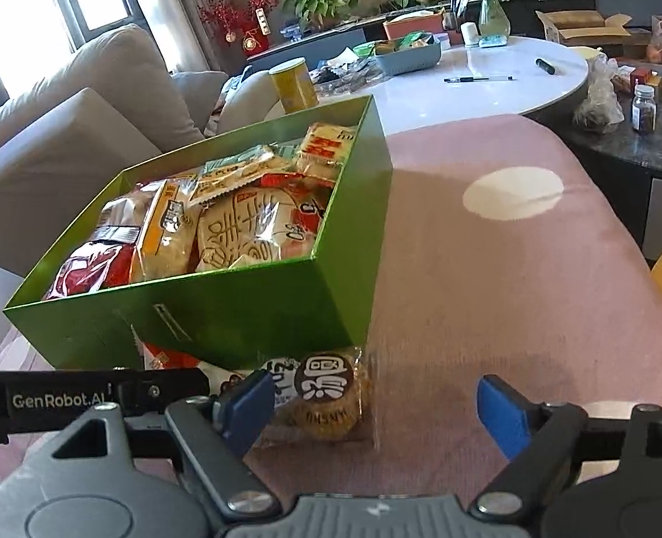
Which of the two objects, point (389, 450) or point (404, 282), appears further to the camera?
point (404, 282)

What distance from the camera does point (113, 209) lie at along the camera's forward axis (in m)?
0.299

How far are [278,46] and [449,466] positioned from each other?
2334 millimetres

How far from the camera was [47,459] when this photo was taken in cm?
5.9

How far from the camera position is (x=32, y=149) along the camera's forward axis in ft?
1.546

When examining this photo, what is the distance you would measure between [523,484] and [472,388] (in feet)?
0.384

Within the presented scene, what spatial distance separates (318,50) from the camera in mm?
2047

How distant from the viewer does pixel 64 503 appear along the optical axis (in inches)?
1.92

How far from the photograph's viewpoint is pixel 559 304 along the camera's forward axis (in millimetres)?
183

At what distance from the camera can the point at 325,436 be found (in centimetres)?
16.2

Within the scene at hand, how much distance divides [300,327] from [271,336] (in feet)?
0.059

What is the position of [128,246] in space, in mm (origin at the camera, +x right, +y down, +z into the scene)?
(-142, -16, 271)

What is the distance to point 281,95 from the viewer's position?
0.880 meters

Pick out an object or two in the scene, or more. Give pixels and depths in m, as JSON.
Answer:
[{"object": "white round table", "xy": [485, 82], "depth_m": 0.719}, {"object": "sofa", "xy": [57, 139], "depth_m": 0.462}, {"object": "pastry pack", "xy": [323, 401], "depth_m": 0.164}]

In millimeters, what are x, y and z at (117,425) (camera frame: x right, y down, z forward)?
(-44, 31, 74)

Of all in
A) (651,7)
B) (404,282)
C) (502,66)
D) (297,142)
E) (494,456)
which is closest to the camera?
(494,456)

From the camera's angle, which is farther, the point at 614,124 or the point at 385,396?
the point at 614,124

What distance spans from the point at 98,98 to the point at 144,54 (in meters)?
0.110
